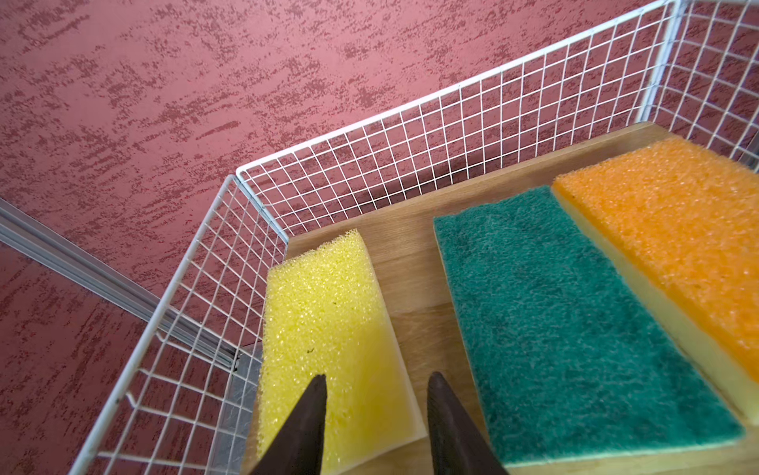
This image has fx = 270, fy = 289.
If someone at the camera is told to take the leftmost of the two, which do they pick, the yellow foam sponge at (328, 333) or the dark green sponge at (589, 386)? the yellow foam sponge
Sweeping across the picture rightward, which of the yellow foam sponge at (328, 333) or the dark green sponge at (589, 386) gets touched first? the yellow foam sponge
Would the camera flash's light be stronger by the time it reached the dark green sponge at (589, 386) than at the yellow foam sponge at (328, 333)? yes
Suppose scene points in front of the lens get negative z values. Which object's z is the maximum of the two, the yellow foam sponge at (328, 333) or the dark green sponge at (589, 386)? the dark green sponge
